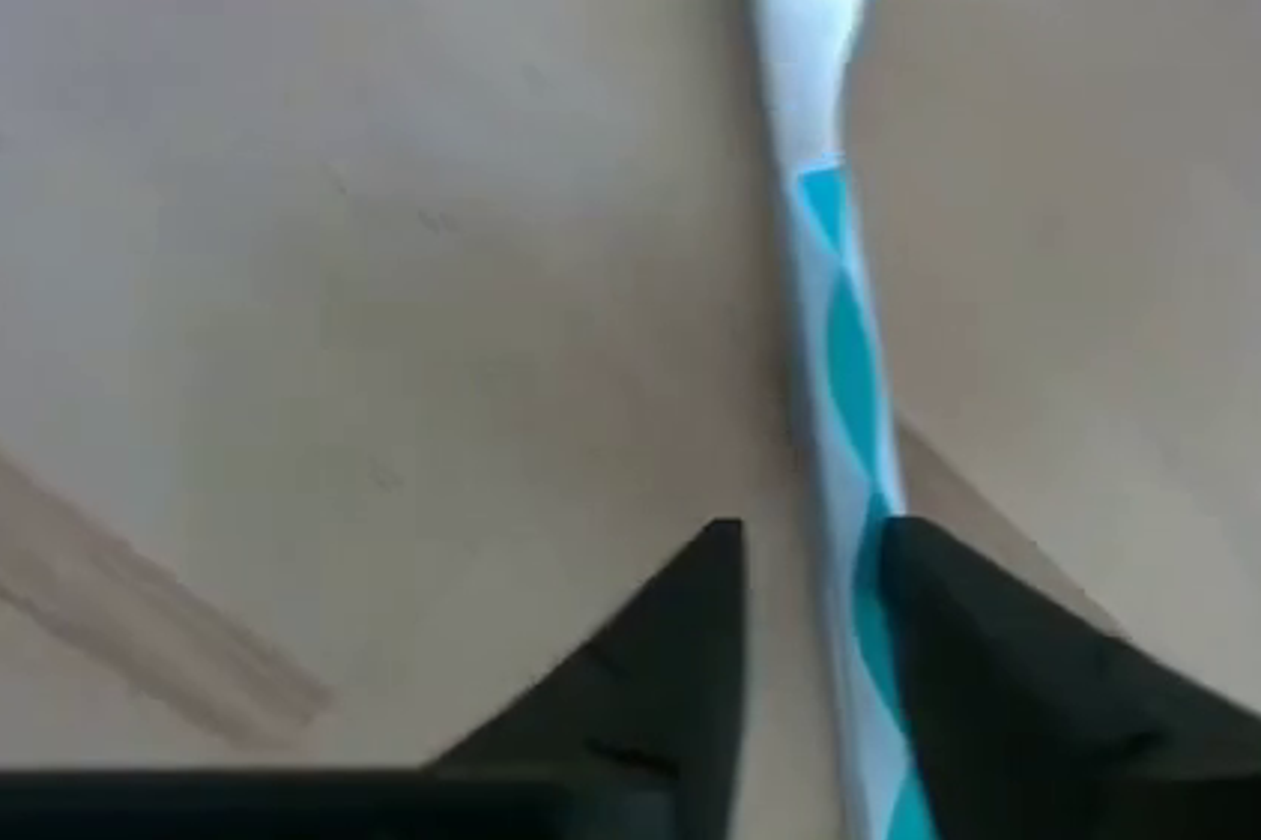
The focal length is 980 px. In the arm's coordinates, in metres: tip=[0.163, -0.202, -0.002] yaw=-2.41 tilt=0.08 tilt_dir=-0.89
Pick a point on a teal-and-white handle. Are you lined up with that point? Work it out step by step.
Teal-and-white handle: pixel (891, 793)
Going straight down, the gripper lands at: (832, 539)
Error right in the image ≈ 0.008 m
Error up in the image ≈ -0.036 m
Image right, in the arm's axes = (cos(yaw), sin(yaw)) = (cos(-2.41), sin(-2.41)) = (-0.744, -0.668)
Image up, in the arm's axes = (-sin(yaw), cos(yaw)) = (0.668, -0.744)
Move = error right × image right + error up × image up = 0.008 × (-0.744, -0.668) + (-0.036) × (0.668, -0.744) = (-0.030, 0.021) m
Goal = tip + move = (0.163, -0.202) + (-0.030, 0.021) = (0.133, -0.181) m
Distance to move = √((-0.030)² + 0.021²) = 0.037 m
Lined up (within 0.02 m)? 0.037 ≥ 0.02, so no
